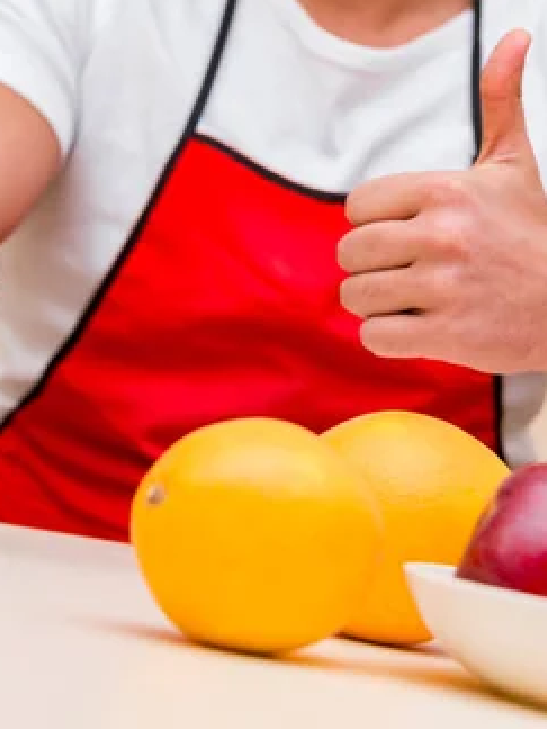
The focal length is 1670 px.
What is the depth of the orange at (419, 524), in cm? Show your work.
Opposite edges: (415, 412), (415, 645)
Physical span ~ 8.1 cm
Apparent span = 645 - 412 = 233 px
Depth = focal length * physical span / apparent span = 1670 * 8.1 / 233 = 58.1 cm
